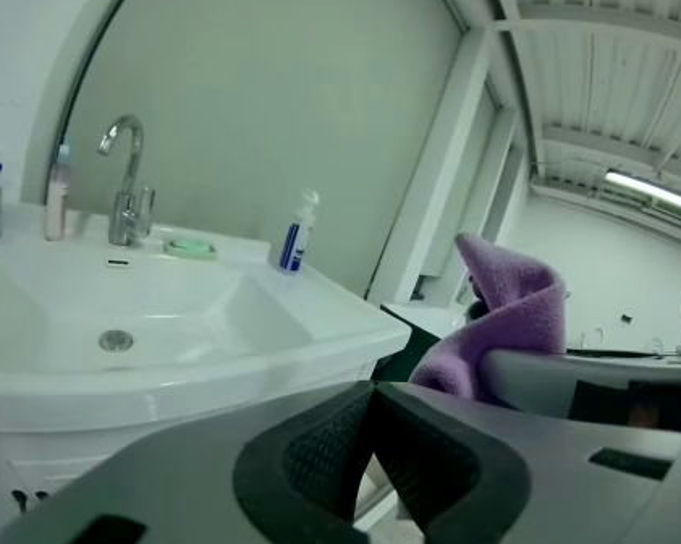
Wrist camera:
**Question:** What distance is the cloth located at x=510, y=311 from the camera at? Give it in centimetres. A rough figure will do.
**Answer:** The depth is 11 centimetres.

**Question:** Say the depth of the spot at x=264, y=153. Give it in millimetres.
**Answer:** 818 millimetres from the camera.

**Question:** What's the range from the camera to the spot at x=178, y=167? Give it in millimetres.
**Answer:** The camera is 660 millimetres from the spot at x=178, y=167.

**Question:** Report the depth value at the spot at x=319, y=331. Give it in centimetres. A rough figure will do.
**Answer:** Approximately 44 centimetres.

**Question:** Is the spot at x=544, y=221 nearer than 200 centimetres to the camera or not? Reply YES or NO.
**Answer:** NO

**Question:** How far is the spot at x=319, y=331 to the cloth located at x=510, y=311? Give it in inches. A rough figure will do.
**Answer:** Somewhere around 14 inches.

